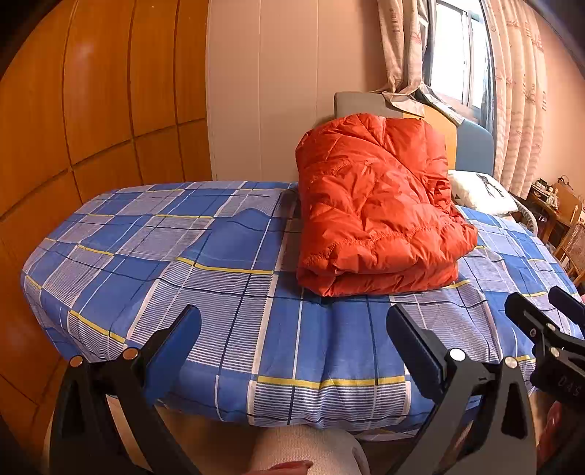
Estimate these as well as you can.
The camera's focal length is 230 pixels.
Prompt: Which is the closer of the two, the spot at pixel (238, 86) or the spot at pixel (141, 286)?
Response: The spot at pixel (141, 286) is the nearer one.

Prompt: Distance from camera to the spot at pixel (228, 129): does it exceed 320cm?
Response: No

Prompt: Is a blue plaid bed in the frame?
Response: Yes

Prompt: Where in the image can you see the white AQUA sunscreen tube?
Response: There isn't a white AQUA sunscreen tube in this view.

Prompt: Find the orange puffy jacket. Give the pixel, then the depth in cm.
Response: (373, 215), 24cm

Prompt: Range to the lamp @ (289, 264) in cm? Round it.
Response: The camera can't see the lamp from here.

